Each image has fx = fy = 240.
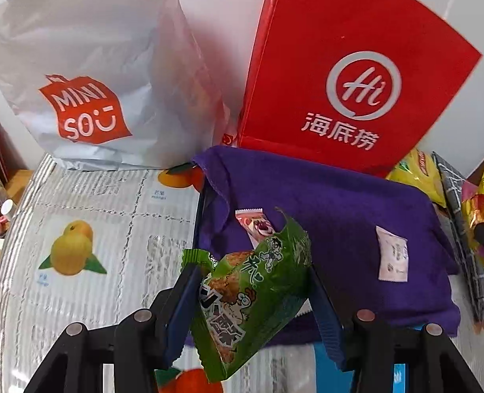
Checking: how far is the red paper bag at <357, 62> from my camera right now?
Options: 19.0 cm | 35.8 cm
19.0 cm

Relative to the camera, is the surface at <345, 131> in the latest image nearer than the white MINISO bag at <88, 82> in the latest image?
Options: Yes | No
No

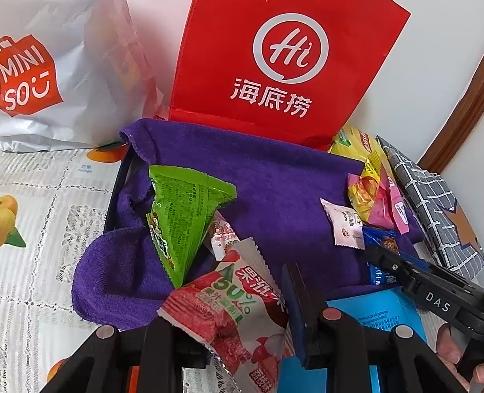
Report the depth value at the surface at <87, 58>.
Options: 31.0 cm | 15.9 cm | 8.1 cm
15.9 cm

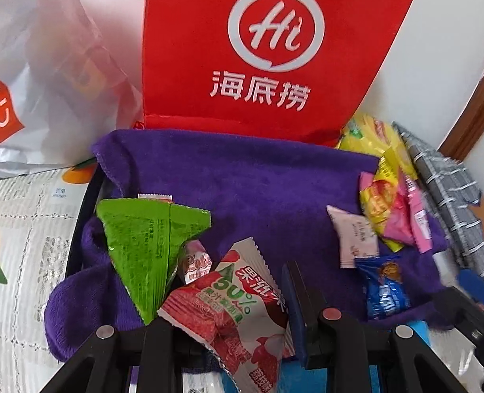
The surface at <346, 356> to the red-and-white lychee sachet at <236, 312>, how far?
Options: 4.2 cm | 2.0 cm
4.2 cm

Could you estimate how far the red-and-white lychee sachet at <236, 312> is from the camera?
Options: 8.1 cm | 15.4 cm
8.1 cm

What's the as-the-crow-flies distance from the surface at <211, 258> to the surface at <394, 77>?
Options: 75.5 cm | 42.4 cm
42.4 cm

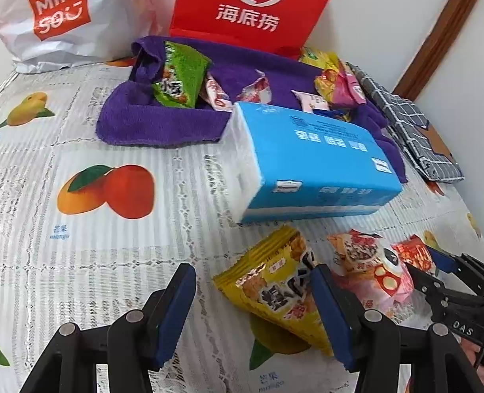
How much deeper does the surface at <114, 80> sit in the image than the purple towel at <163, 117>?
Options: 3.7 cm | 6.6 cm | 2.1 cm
6.6 cm

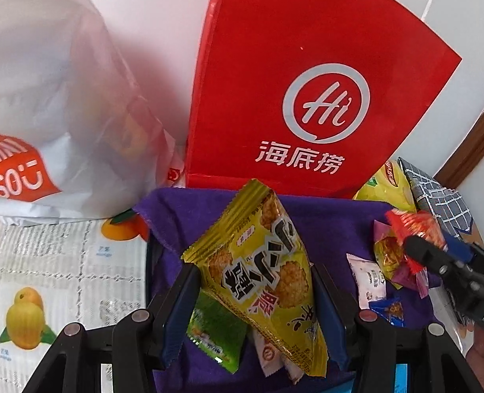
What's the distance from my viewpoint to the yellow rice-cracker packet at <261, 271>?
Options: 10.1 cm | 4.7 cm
10.1 cm

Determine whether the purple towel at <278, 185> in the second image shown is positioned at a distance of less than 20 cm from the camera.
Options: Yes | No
No

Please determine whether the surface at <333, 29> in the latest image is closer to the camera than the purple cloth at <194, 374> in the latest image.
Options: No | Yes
Yes

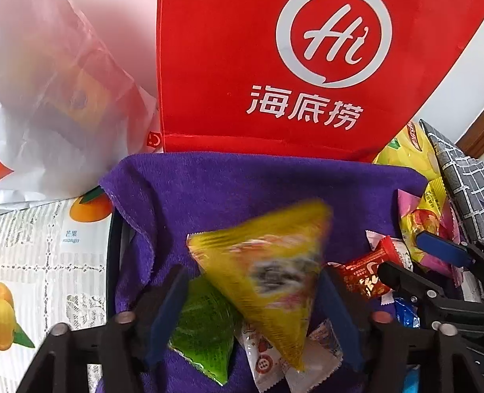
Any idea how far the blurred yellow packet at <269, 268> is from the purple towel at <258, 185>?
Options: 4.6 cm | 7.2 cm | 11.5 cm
11.5 cm

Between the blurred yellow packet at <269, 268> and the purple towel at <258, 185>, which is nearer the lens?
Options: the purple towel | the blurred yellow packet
the blurred yellow packet

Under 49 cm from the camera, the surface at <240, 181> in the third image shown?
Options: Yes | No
Yes

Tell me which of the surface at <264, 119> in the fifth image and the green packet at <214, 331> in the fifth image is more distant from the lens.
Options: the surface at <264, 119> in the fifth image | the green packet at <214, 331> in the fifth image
the surface at <264, 119> in the fifth image

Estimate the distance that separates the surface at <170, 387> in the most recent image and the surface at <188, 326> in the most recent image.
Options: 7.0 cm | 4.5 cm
7.0 cm

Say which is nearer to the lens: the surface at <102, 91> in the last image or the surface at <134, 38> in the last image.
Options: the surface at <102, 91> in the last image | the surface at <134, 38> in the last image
the surface at <102, 91> in the last image

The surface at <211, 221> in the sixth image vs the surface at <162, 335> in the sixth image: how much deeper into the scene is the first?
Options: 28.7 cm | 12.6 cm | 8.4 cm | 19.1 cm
12.6 cm

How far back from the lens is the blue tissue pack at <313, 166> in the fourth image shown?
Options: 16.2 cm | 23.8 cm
16.2 cm

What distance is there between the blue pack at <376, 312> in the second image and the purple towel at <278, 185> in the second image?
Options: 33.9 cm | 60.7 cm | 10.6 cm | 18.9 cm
18.9 cm

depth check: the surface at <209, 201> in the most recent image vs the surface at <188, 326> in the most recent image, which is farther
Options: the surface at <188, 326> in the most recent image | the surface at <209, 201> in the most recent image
the surface at <209, 201> in the most recent image

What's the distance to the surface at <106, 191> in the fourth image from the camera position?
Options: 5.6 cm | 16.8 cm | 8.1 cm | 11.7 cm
16.8 cm

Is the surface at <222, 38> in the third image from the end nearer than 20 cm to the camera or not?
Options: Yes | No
No

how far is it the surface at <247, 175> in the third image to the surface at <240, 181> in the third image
1.3 cm.

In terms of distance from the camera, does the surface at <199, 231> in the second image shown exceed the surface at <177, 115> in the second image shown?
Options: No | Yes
No

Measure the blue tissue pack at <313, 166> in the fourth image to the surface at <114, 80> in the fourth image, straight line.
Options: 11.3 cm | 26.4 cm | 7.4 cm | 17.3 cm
26.4 cm

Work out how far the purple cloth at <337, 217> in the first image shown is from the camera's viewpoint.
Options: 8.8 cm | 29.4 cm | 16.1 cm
29.4 cm

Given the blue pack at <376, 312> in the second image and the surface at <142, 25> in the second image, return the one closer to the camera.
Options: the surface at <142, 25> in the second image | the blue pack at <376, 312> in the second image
the blue pack at <376, 312> in the second image

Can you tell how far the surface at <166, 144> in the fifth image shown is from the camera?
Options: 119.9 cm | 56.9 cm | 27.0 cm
27.0 cm

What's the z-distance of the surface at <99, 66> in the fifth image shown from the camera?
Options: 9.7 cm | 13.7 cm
13.7 cm

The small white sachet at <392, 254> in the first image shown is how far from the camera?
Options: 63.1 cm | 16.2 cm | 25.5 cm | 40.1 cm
25.5 cm

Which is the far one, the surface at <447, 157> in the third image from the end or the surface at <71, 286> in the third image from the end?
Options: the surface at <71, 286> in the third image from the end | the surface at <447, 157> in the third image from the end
the surface at <447, 157> in the third image from the end

